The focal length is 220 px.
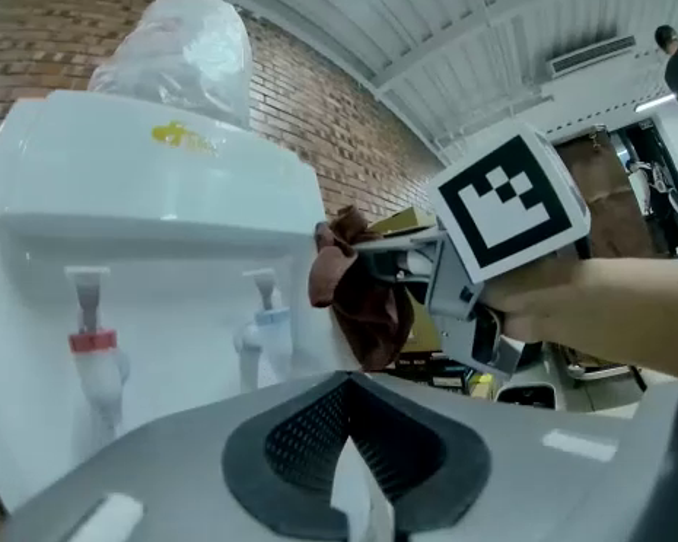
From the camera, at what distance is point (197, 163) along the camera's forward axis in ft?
0.458

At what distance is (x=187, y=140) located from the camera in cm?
13.5

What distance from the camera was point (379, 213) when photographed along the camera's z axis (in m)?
1.183

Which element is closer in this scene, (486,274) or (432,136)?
(486,274)

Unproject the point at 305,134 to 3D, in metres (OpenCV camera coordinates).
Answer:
(-0.155, -0.618, 0.892)

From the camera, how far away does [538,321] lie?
113 millimetres

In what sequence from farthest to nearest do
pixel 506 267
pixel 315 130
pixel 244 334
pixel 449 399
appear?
pixel 315 130, pixel 244 334, pixel 506 267, pixel 449 399

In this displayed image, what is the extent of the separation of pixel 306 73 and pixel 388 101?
1.373 meters

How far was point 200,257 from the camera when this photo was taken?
0.532 feet

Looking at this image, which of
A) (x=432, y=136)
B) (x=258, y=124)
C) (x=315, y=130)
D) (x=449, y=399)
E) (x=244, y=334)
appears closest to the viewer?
(x=449, y=399)

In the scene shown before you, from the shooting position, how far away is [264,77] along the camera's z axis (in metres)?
0.784

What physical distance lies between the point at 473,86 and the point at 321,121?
2430mm

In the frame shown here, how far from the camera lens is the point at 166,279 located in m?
0.140

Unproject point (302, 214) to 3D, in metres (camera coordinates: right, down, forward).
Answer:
(-0.036, -0.055, 0.212)

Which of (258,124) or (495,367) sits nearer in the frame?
(495,367)

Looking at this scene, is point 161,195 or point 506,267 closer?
point 506,267

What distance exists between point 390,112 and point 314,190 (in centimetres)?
232.2

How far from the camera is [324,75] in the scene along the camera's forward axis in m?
1.178

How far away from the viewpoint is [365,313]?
207mm

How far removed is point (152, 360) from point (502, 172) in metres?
0.237

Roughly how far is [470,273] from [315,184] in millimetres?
196

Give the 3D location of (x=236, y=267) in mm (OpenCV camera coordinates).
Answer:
(-90, -3, 185)

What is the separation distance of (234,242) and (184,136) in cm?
9.6
